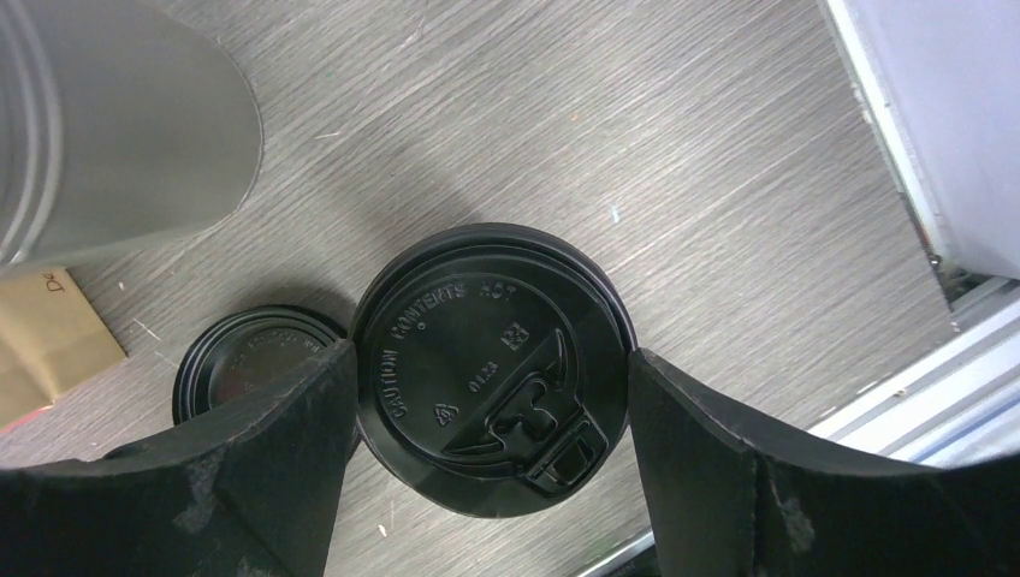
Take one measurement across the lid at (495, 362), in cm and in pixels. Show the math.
Real span ≈ 8.7 cm
Opposite edges: (486, 225), (506, 515)
Span in the image = √((506 - 486)² + (515 - 225)²) = 291 px
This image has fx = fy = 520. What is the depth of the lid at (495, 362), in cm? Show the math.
Depth = focal length · real span / span in the image = 520 · 8.7 / 291 = 15.5 cm
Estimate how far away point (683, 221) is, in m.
0.281
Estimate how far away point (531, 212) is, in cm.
27.2
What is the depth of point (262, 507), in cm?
8.6
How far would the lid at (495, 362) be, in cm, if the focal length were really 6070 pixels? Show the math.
Depth = focal length · real span / span in the image = 6070 · 8.7 / 291 = 181.5 cm
